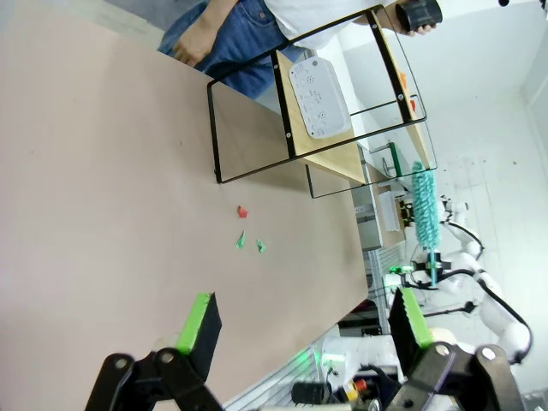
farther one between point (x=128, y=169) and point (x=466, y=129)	Point (x=466, y=129).
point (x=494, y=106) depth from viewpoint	2.78 meters.
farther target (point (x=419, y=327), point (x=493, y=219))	Point (x=493, y=219).
